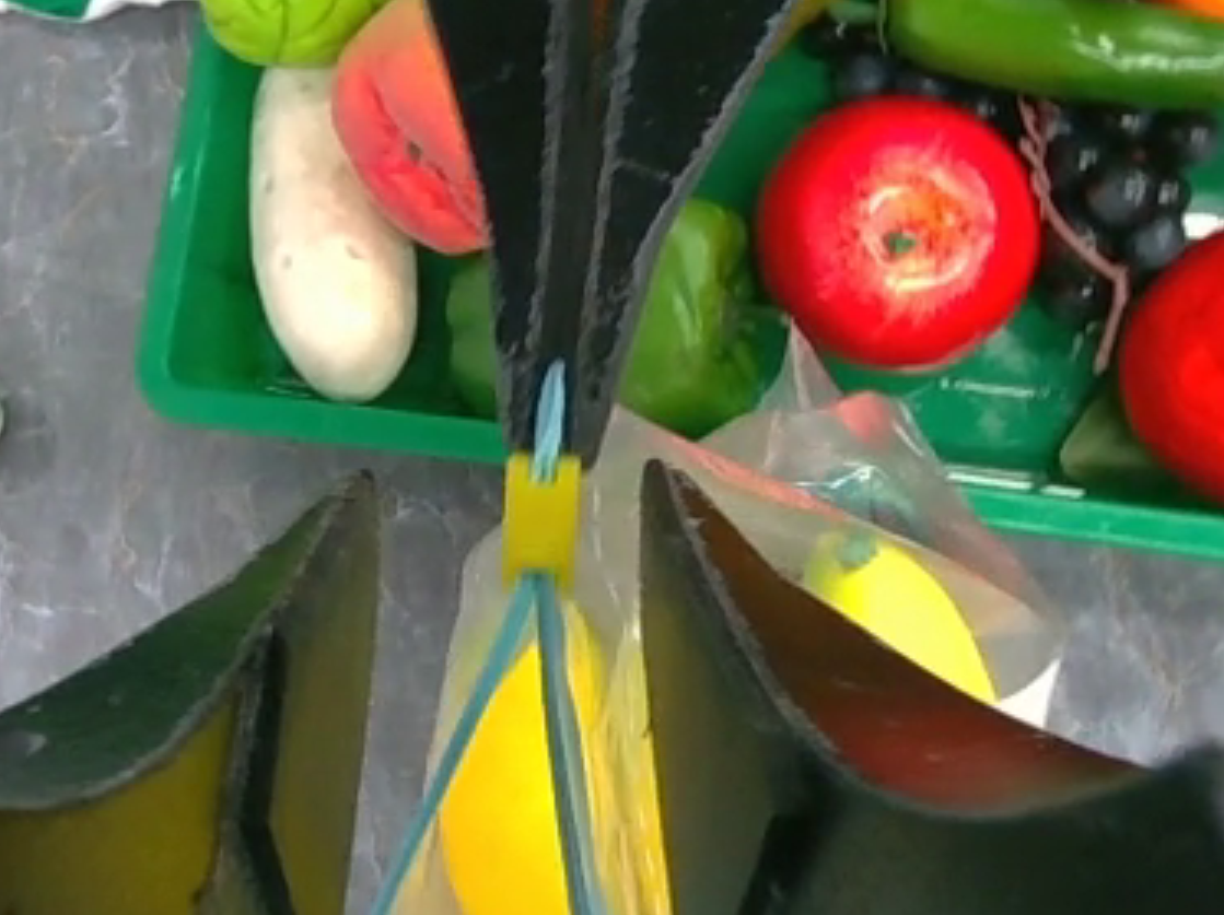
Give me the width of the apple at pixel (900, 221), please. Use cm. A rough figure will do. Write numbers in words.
seven centimetres
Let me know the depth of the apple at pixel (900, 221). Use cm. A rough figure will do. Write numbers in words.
thirty-four centimetres
